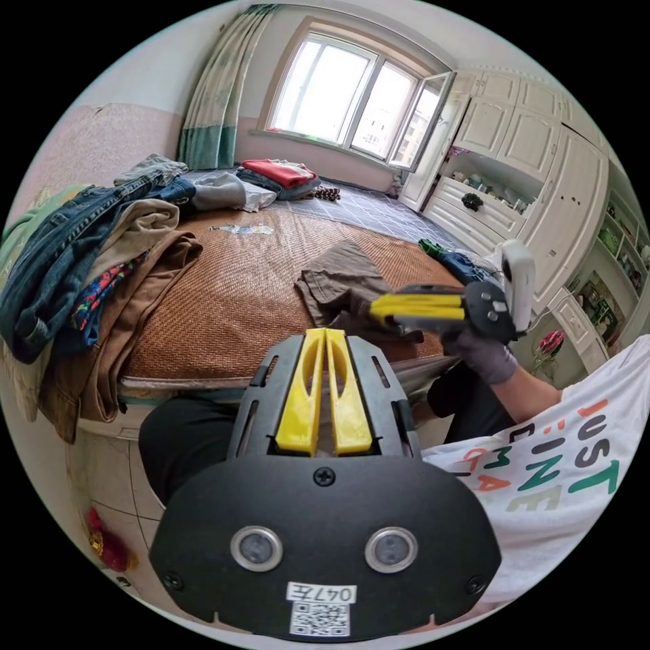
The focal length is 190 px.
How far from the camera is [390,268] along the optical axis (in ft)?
2.418

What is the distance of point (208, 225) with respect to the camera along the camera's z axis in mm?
551

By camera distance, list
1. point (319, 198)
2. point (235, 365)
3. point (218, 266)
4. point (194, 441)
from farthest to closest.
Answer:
point (319, 198) → point (218, 266) → point (235, 365) → point (194, 441)

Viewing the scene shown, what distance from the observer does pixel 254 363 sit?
30.1cm

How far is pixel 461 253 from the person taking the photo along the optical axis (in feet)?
3.937

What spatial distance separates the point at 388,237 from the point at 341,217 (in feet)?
1.051

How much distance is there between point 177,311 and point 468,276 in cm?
138.1

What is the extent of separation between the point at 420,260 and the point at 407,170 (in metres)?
2.347

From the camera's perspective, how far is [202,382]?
25.9 centimetres

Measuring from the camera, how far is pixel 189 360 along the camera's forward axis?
26.1cm

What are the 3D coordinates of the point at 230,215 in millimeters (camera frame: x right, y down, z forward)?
(-407, -485, 660)

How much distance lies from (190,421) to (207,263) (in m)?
0.369

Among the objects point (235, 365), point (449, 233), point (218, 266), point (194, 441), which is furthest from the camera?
point (449, 233)

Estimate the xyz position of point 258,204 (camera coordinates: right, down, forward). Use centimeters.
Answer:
(-32.8, -60.3, 76.1)

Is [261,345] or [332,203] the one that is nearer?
[261,345]

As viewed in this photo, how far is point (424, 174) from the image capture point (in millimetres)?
1912

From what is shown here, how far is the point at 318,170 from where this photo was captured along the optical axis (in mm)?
2127

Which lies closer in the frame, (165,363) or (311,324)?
(165,363)

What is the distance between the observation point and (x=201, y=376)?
0.856 ft

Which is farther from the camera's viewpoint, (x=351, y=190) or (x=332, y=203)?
(x=351, y=190)

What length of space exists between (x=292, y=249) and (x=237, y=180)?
527mm

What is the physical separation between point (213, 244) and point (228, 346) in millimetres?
373

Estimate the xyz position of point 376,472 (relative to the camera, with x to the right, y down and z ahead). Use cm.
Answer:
(1.5, 4.3, 4.8)
